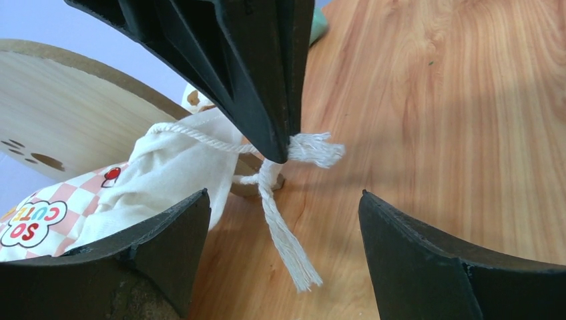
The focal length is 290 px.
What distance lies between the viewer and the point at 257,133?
130 millimetres

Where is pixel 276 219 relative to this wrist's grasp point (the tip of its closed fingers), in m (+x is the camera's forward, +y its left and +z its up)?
(0.018, 0.005, -0.015)

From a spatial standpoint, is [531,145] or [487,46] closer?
[531,145]

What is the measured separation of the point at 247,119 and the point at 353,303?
0.423 ft

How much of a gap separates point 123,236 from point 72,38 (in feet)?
2.06

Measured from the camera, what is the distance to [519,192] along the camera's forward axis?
14.2cm

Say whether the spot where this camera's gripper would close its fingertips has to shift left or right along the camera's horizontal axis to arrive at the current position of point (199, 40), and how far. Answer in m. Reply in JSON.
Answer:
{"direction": "left", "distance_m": 0.030}

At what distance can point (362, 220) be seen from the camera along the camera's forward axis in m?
0.14

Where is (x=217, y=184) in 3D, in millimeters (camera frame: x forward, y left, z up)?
(220, 54, -17)

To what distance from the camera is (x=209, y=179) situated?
21.8 cm

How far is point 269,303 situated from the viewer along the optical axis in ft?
0.73

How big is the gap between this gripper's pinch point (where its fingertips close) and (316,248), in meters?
0.09

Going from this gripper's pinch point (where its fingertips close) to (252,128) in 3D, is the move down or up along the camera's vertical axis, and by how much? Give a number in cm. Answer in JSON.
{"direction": "up", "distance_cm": 3.3}

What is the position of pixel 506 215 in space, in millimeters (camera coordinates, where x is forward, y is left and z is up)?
(141, -108, -26)

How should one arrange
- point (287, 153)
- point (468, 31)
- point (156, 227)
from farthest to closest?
point (468, 31) → point (287, 153) → point (156, 227)

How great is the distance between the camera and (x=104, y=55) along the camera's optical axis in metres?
0.57

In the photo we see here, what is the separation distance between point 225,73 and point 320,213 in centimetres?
14.9

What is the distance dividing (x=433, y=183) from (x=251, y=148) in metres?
0.13

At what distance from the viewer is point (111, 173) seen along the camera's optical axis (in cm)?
21.7

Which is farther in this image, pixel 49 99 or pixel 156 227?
pixel 49 99

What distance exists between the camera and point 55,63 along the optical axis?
196mm

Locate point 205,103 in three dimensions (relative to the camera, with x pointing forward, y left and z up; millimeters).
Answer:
(523, 150, 108)

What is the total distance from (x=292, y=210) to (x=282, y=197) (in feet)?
0.08

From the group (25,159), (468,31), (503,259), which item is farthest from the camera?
(25,159)

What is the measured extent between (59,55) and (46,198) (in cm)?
10.1

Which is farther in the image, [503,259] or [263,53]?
[263,53]

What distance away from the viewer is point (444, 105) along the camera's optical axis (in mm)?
201
